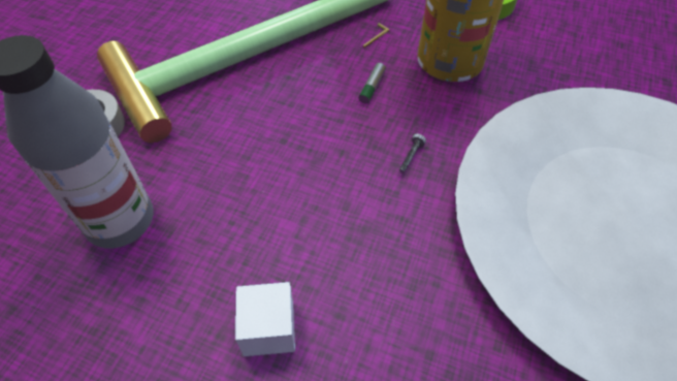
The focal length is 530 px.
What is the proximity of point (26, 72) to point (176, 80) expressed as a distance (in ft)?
0.66

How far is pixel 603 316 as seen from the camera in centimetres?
35.2

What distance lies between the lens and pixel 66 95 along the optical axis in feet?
0.94

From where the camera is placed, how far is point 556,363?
1.117 ft

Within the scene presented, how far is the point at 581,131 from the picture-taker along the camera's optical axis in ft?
1.43

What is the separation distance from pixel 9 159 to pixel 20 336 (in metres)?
0.16

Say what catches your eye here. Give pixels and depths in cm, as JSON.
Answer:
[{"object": "battery", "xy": [372, 83], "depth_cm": 46.3}, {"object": "hammer", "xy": [223, 54], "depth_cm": 46.8}, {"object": "bolt", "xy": [417, 144], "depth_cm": 42.8}, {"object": "cube", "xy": [264, 319], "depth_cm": 32.1}]

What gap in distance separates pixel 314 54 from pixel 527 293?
0.945 feet

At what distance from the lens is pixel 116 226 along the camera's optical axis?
36.4cm

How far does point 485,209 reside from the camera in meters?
0.39

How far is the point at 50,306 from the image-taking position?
360 millimetres

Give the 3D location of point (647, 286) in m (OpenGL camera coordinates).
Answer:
(0.212, -0.065, -0.365)

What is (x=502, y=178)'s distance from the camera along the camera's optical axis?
0.41 meters

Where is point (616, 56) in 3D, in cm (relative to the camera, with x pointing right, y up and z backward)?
(26.6, 12.9, -49.9)
